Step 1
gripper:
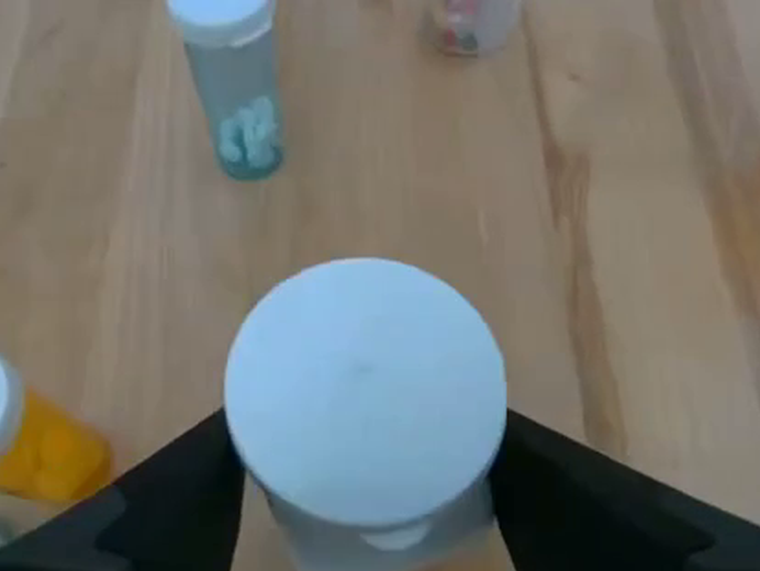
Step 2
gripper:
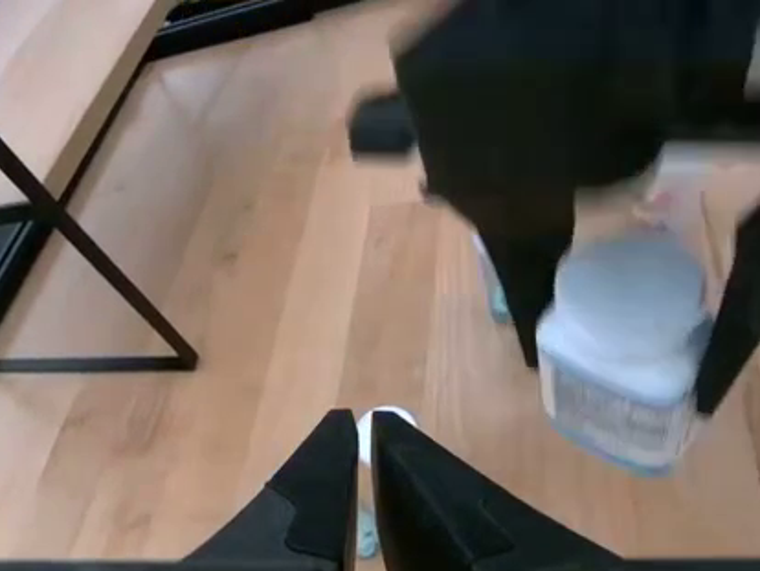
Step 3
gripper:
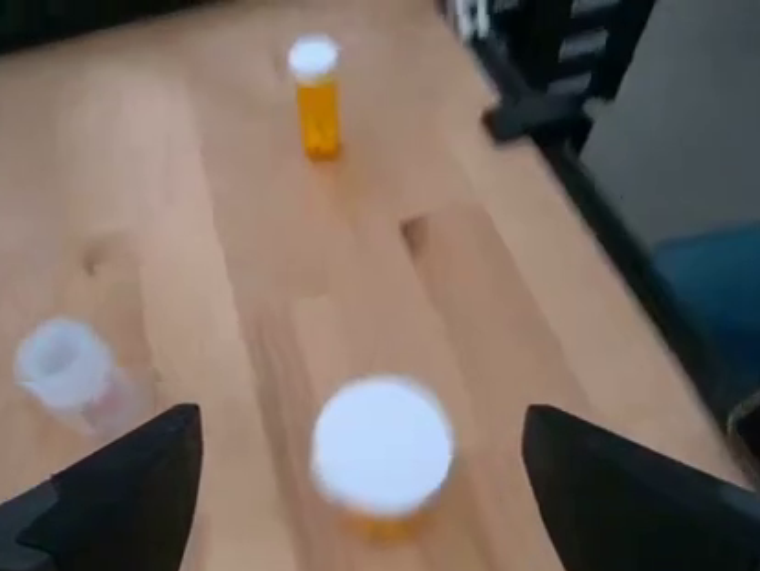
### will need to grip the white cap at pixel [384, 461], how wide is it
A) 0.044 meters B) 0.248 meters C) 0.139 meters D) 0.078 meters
A

